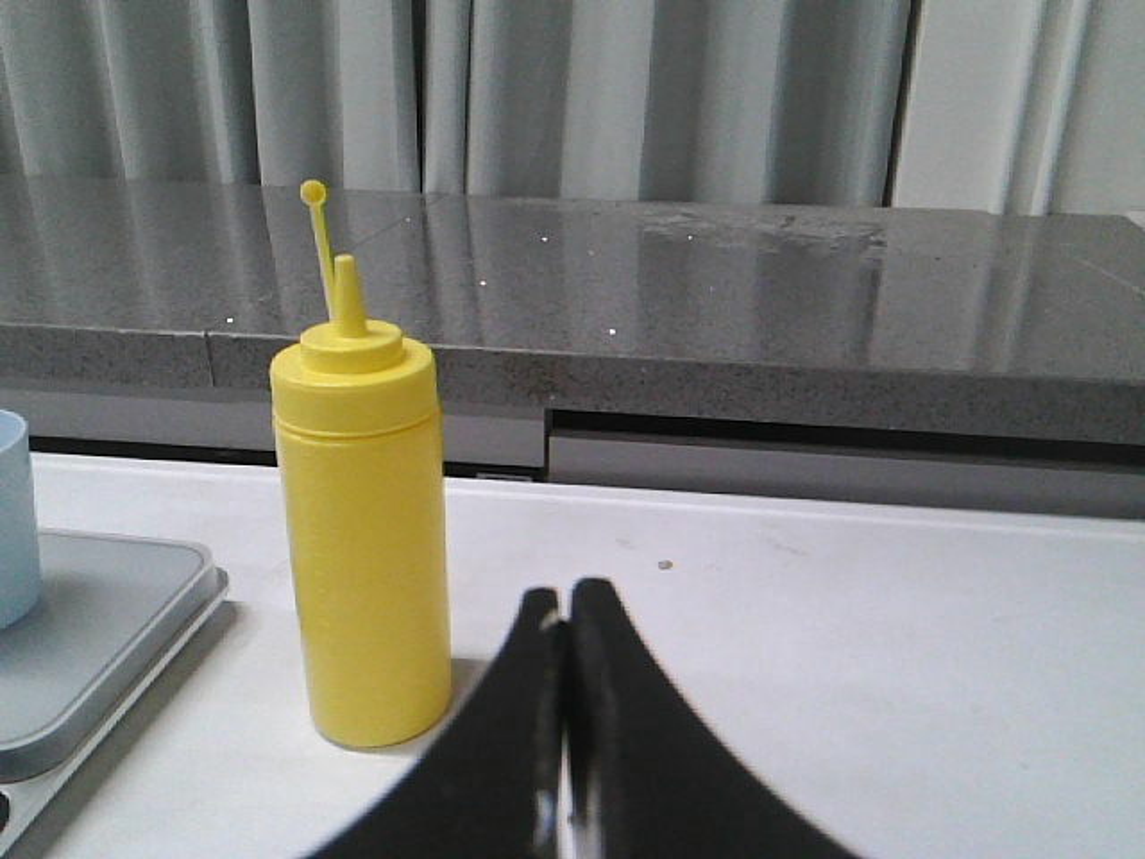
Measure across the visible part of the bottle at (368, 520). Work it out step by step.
True size ≈ 19.6 cm
Edge pixels: (340, 255), (392, 745)
Size in the image = √((392 - 340)² + (745 - 255)²) = 493 px
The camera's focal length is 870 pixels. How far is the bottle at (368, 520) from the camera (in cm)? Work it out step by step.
Distance = focal length · true size / size in the image = 870 · 19.6 / 493 = 34.6 cm
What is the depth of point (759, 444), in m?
0.58
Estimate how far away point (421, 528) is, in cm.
32.7
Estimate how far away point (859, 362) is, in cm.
53.7
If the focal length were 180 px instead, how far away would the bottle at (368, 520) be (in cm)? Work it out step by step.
Distance = focal length · true size / size in the image = 180 · 19.6 / 493 = 7.2 cm
